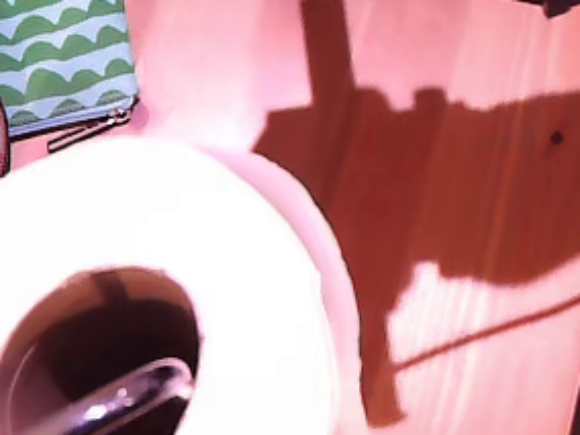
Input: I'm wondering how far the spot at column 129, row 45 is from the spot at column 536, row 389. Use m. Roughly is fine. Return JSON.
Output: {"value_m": 0.23}
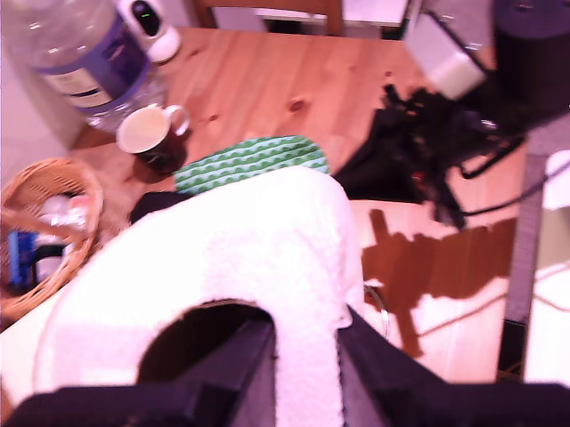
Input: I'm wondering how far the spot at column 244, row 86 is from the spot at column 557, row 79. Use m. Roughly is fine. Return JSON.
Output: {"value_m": 0.54}
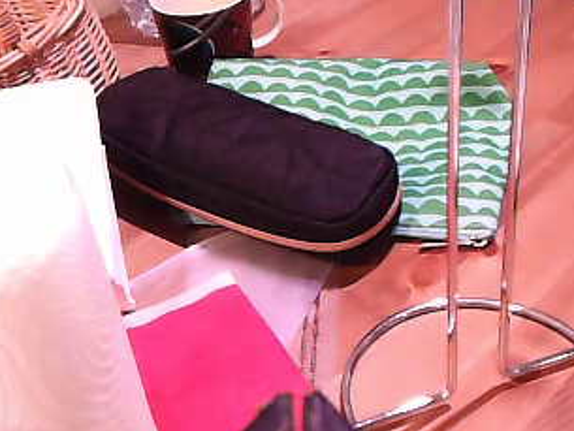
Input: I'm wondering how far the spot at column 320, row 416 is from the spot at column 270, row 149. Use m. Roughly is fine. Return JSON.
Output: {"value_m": 0.41}
